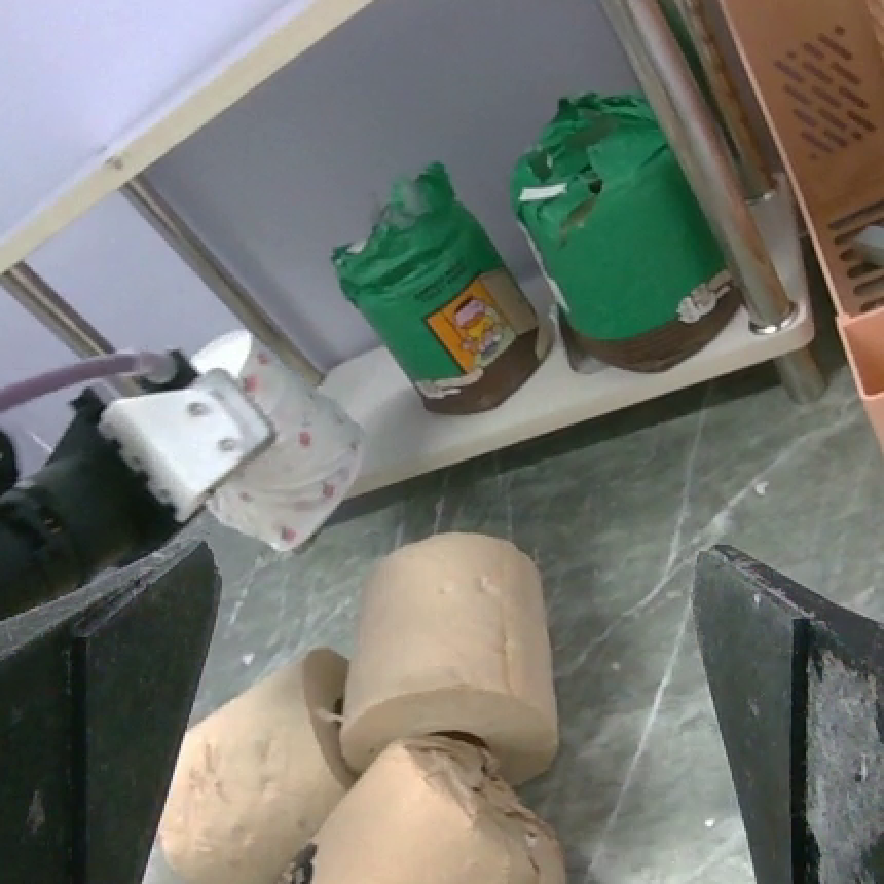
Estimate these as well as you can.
How far must the fingertips go to be at the silver shelf legs at (685, 120)?
a. 0.161 m b. 0.077 m c. 0.339 m
Answer: c.
